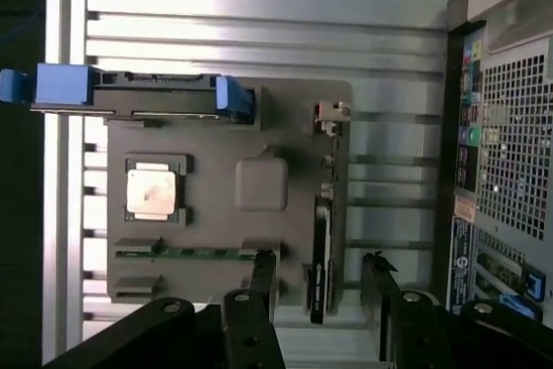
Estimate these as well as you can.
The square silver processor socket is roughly 0.042 m across.
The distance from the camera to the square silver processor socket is 0.342 m.
